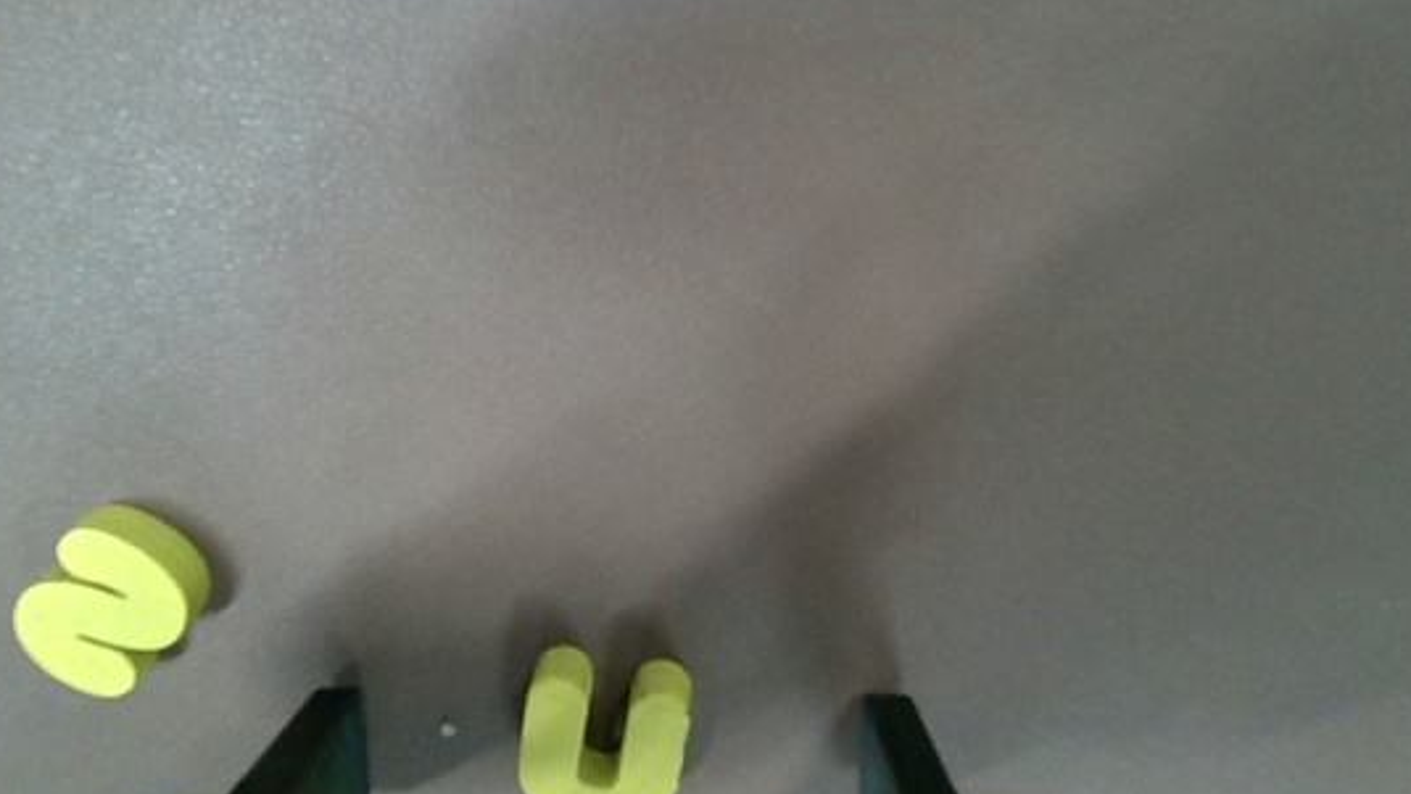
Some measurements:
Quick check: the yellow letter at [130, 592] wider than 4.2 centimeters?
no
